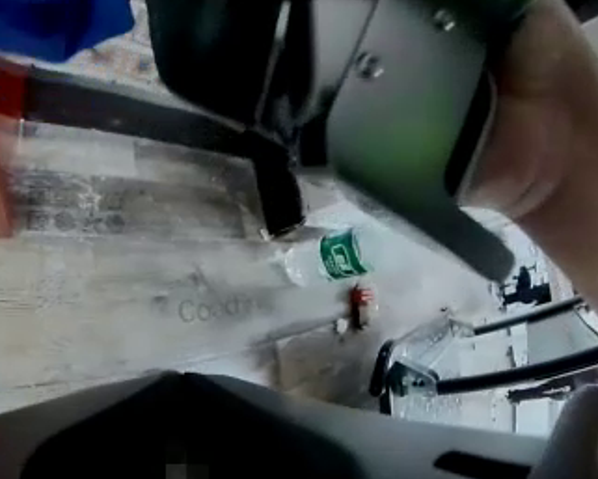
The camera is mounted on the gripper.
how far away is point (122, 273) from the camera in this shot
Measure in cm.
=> The camera is 34.6 cm from point (122, 273).
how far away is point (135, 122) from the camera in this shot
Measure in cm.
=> The camera is 39.0 cm from point (135, 122).
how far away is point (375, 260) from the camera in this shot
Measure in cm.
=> The camera is 55.3 cm from point (375, 260).
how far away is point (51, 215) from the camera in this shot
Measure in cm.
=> The camera is 28.2 cm from point (51, 215).
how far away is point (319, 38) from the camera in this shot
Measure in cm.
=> The camera is 6.3 cm from point (319, 38).
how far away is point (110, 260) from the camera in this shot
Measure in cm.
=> The camera is 33.7 cm from point (110, 260).
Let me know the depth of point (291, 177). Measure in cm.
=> Depth: 58.5 cm.
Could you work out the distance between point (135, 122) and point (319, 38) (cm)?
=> Best guess: 44.8 cm.
